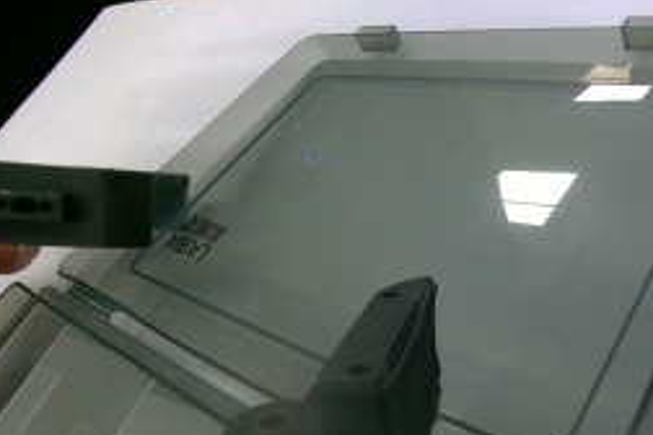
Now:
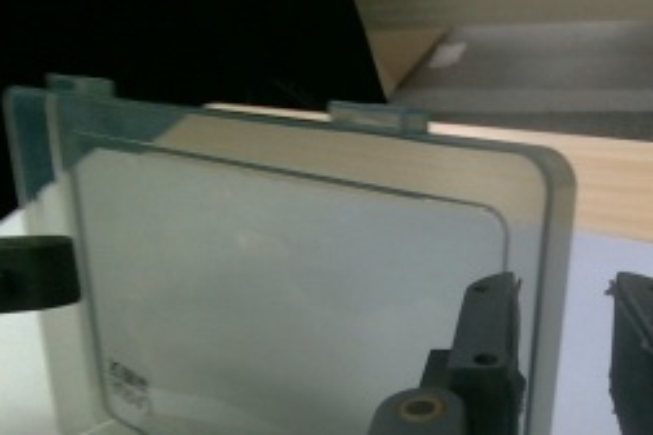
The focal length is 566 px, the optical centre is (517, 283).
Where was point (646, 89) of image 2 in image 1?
out of view
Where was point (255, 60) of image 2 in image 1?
out of view
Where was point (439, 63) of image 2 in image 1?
out of view
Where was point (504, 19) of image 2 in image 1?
out of view
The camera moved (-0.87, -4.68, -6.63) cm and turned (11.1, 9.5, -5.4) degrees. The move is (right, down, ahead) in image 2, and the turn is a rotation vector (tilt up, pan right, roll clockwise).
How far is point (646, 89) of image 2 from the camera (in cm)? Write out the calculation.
In image 1: out of view, so can't triangulate
Estimated depth ≈ 147.6 cm
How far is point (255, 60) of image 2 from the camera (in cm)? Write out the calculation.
In image 1: out of view, so can't triangulate
Estimated depth ≈ 98.5 cm
